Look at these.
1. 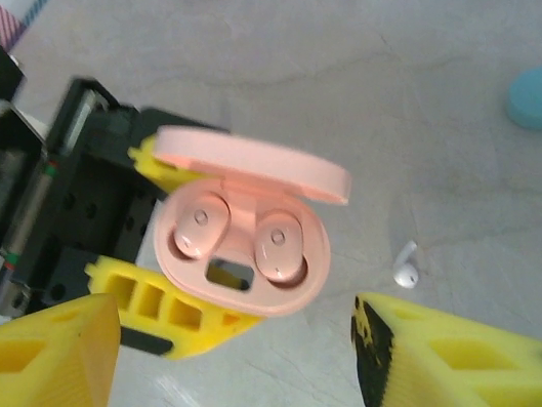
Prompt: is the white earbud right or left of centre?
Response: Right

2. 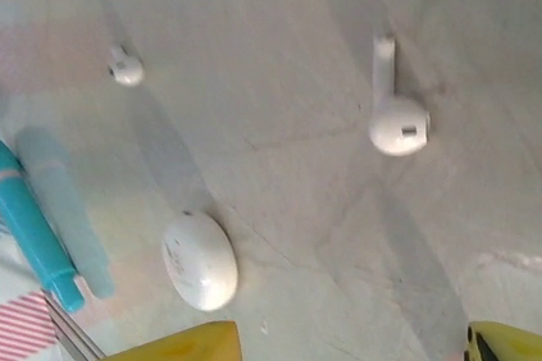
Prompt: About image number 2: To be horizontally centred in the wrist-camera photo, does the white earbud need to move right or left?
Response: Right

